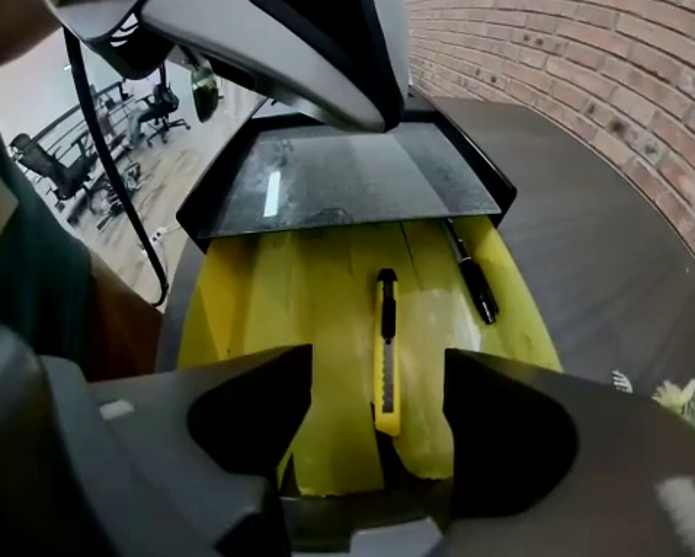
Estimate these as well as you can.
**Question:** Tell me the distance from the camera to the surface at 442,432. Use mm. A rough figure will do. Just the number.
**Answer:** 110

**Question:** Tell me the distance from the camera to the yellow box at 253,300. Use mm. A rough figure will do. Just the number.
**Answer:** 169

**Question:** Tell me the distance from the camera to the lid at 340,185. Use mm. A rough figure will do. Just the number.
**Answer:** 140

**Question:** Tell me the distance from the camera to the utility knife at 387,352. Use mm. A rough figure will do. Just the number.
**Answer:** 131

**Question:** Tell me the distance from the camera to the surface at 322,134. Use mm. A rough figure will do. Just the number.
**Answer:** 183

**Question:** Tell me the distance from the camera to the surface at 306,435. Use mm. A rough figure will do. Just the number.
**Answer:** 119

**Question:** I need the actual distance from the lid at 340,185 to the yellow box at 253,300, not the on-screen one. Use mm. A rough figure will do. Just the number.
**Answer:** 108

